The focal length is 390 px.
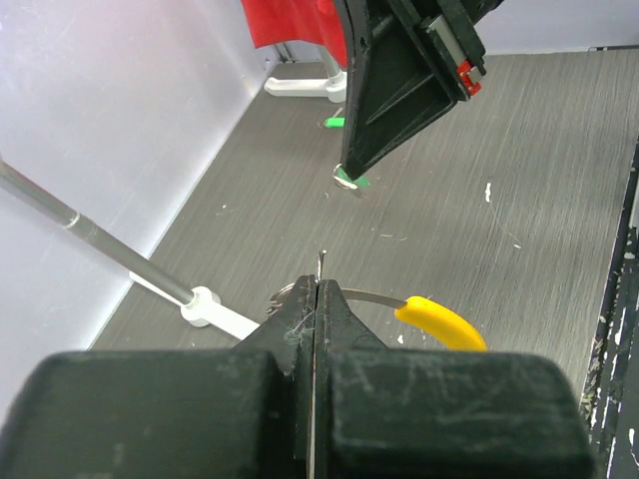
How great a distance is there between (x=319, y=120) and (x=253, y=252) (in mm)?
291

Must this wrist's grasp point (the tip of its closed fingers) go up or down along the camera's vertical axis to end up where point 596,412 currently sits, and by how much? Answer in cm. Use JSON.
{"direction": "down", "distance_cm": 14.7}

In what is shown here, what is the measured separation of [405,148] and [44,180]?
566 mm

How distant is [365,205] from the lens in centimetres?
60.3

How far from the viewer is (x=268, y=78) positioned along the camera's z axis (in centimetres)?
89.5

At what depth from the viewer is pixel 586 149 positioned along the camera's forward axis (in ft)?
1.663

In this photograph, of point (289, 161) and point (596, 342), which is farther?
point (289, 161)

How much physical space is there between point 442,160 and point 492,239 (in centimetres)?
15.6

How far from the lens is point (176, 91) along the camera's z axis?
744 mm

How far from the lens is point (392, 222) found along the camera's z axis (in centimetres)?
56.8

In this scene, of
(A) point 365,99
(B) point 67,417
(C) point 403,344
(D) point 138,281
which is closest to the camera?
(B) point 67,417

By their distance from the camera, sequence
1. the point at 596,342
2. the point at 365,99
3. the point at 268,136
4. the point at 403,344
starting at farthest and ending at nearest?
the point at 268,136
the point at 403,344
the point at 596,342
the point at 365,99

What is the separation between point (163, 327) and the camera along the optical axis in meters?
0.636

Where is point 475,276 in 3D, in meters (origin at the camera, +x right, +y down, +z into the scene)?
(0.192, 0.044, 0.480)

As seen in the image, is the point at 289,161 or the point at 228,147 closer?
the point at 289,161

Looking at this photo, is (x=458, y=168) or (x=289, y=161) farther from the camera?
(x=289, y=161)

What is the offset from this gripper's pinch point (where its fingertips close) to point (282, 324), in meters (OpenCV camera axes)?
(-0.007, 0.004, -0.053)

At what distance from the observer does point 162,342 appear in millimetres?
621

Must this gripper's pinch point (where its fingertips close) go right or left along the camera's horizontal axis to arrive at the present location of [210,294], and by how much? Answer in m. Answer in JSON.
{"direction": "left", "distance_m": 0.166}

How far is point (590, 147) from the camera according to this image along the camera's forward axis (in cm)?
50.6

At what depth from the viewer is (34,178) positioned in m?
0.585

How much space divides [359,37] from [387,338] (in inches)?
14.20

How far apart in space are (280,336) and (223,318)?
50.7 cm

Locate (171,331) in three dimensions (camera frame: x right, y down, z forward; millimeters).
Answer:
(-238, 146, 626)

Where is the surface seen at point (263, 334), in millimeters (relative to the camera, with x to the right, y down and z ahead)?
(-13, 22, 90)

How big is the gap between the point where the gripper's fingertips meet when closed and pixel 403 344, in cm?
35.8

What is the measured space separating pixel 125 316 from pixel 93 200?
20.9 cm
